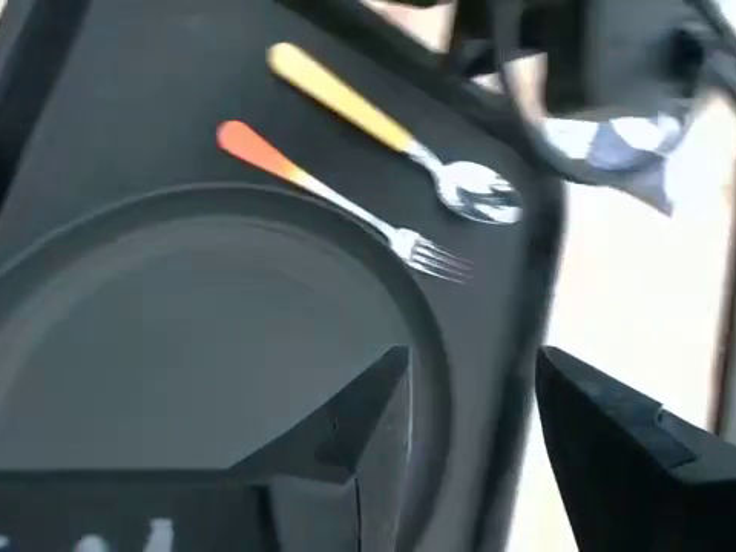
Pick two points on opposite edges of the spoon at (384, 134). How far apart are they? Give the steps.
Real size ≈ 20.8 cm
Opposite edges: (267, 60), (518, 220)
Size in the image = sqrt((518 - 267)^2 + (220 - 60)^2) = 298 px
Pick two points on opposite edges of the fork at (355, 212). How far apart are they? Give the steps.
Real size ≈ 18.3 cm
Opposite edges: (220, 129), (465, 280)
Size in the image = sqrt((465 - 220)^2 + (280 - 129)^2) = 288 px
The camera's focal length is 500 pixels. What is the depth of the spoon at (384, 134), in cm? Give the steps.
Distance = focal length * real size / size in the image = 500 * 20.8 / 298 = 34.9 cm
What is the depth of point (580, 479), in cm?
8.0
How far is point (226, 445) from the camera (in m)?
0.25
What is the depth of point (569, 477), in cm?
8.5
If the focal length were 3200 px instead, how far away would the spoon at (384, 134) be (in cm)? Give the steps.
Distance = focal length * real size / size in the image = 3200 * 20.8 / 298 = 223.4 cm
